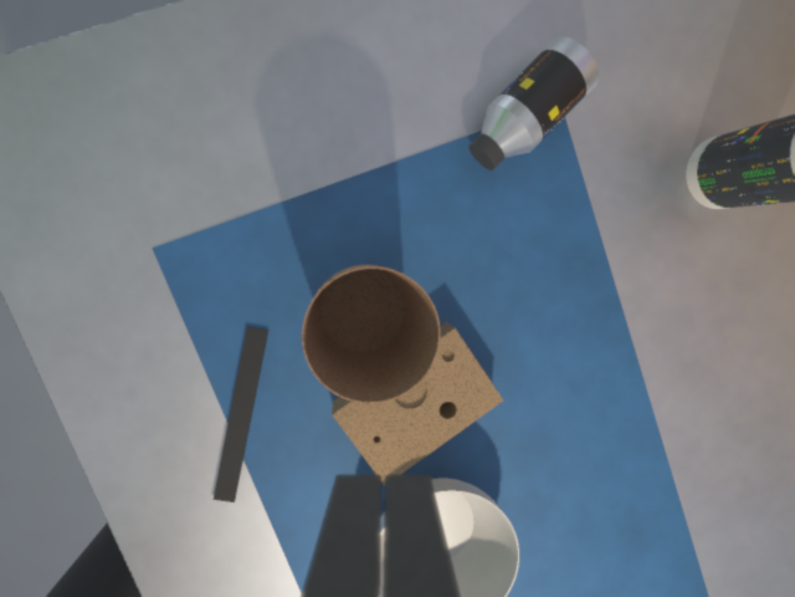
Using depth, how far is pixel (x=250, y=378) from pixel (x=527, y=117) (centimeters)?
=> 32.6
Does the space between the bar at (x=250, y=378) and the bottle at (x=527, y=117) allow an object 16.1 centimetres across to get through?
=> yep
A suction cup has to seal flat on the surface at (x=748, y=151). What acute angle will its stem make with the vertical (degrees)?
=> 90
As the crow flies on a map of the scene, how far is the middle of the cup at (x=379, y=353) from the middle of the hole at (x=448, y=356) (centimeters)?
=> 8.2
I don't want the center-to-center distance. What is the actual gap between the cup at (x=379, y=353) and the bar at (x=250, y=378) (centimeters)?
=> 4.7
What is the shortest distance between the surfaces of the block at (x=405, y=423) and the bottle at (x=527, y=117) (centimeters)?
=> 14.0
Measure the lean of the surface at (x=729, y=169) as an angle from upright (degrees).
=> 0
